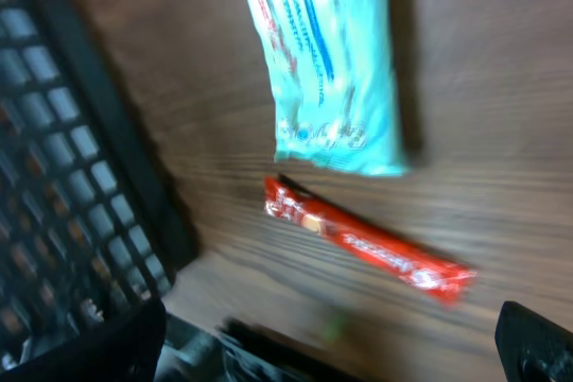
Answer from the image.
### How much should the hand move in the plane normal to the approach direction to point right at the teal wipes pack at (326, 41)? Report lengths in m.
left 0.003, up 0.067

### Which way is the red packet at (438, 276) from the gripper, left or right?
right

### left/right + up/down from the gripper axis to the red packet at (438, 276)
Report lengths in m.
right 0.065, down 0.064

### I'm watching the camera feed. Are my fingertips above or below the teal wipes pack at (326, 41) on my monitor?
below

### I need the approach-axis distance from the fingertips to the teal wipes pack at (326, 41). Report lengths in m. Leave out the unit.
0.102

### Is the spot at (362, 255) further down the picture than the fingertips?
no

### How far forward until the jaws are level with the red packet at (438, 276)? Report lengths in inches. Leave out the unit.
3.9

